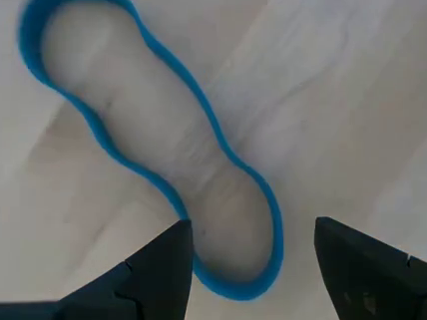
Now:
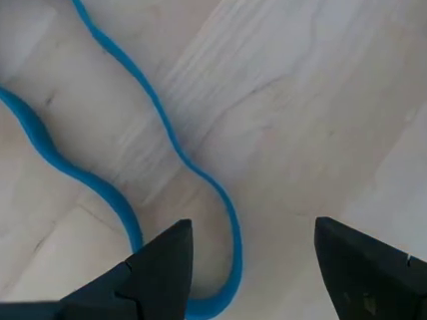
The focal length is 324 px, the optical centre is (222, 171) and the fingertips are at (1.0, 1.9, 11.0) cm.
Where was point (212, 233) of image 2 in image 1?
[253, 223]
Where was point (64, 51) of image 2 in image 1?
[122, 59]
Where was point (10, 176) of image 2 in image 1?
[76, 170]
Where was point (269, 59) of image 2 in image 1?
[305, 60]
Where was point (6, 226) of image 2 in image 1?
[72, 213]
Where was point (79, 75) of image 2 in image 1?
[135, 80]
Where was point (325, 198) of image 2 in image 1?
[355, 193]
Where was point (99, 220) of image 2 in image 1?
[152, 209]
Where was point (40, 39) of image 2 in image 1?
[102, 48]
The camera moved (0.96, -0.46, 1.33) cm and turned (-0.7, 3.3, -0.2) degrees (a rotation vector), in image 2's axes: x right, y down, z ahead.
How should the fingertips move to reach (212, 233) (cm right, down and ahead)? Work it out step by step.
In image 1: (253, 223)
Lens distortion: small
With the camera's turn undone = (253, 223) rotated by (0.7, -3.3, 0.2) degrees = (234, 219)
Shift in x = 234 - 212 = 22 px
Pixels from centre = 234 - 222 = 12 px
Depth = (focal length × move right - pixels from centre × move ahead) / shift = (324 × 0.96 - 12 × 1.33) / 22 = (311.04 - 15.96) / 22 = 295.08 / 22 = 13.4 cm
Right of the camera = (x - centre x) × depth / focal length = (212 - 222) × 13.4 / 324 = -0.4 cm
Down from the camera = (y - centre y) × depth / focal length = (233 - 171) × 13.4 / 324 = 2.6 cm
From the fingertips = (right, down, depth) - fingertips = (-0.4, 2.6, 13.4) - (1.0, 1.9, 11.0) = (-1.4, 0.7, 2.4) cm
If I closed now, would that point be between the fingertips? no
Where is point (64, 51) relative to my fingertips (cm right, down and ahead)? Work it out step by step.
In image 1: (122, 59)
Lens distortion: small
With the camera's turn undone = (122, 59) rotated by (0.7, -3.3, 0.2) degrees = (101, 52)
Shift in x = 101 - 64 = 37 px
Pixels from centre = 101 - 222 = -121 px
Depth = (focal length × move right - pixels from centre × move ahead) / shift = (324 × 0.96 - (-121) × 1.33) / 37 = (311.04 - (-160.93)) / 37 = 471.97 / 37 = 12.8 cm
Right of the camera = (x - centre x) × depth / focal length = (64 - 222) × 12.8 / 324 = -6.2 cm
Down from the camera = (y - centre y) × depth / focal length = (51 - 171) × 12.8 / 324 = -4.7 cm
From the fingertips = (right, down, depth) - fingertips = (-6.2, -4.7, 12.8) - (1.0, 1.9, 11.0) = (-7.2, -6.6, 1.8) cm
If I closed now, would that point be between the fingertips? no
